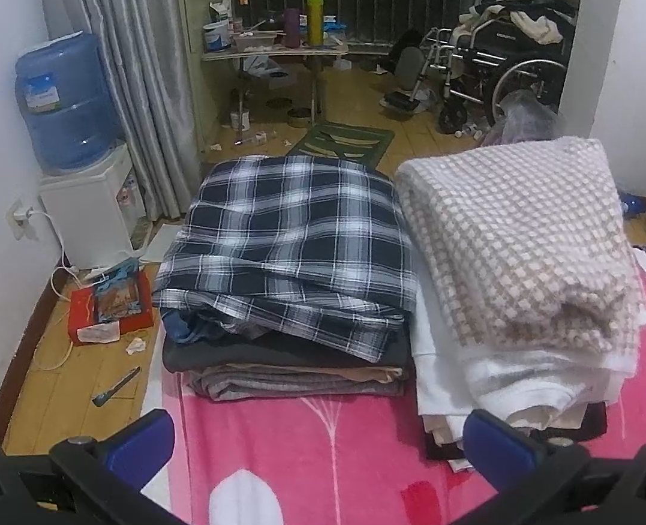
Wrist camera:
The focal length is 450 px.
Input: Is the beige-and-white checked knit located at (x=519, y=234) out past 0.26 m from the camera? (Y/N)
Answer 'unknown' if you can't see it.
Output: Y.
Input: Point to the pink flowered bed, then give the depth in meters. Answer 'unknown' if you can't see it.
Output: (x=327, y=456), 0.407 m
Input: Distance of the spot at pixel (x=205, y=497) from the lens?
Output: Somewhere near 0.373 m.
